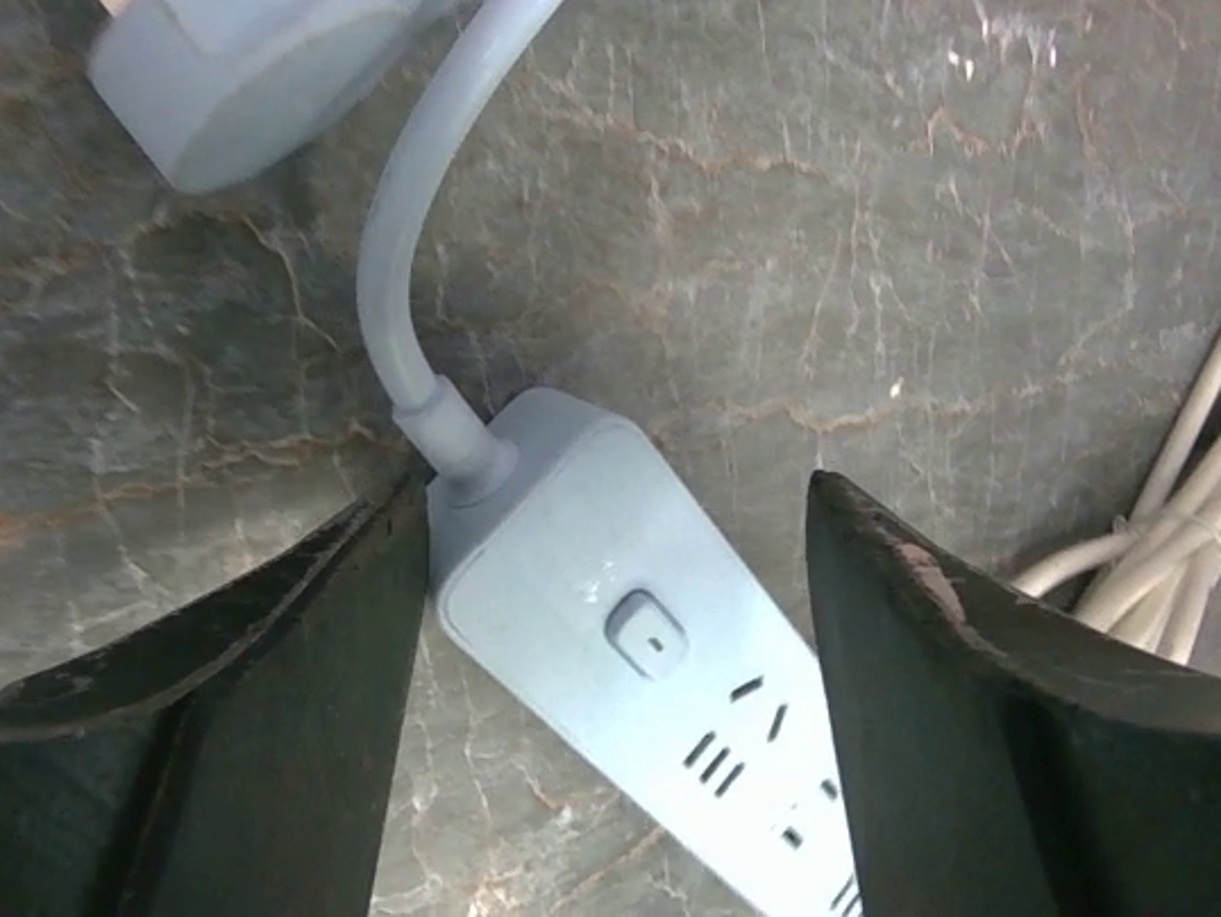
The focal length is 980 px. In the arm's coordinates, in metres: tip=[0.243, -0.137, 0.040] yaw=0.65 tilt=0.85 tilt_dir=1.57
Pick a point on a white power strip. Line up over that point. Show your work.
White power strip: pixel (607, 609)
Going straight down, the gripper lands at: (596, 489)
Offset right in the picture ~ 0.002 m
Offset up in the picture ~ -0.020 m
Picture right, in the arm's axes = (cos(yaw), sin(yaw)) = (cos(0.65), sin(0.65)) = (0.796, 0.605)
Picture up, in the arm's axes = (-sin(yaw), cos(yaw)) = (-0.605, 0.796)
Move = offset right * picture right + offset up * picture up = 0.002 * (0.796, 0.605) + (-0.020) * (-0.605, 0.796) = (0.014, -0.015) m
New position = tip + move = (0.243, -0.137) + (0.014, -0.015) = (0.257, -0.152) m
Distance to move = sqrt(0.014**2 + (-0.015)**2) = 0.021 m
Lined up to begin with (within 0.02 m)? 0.021 >= 0.02, so no
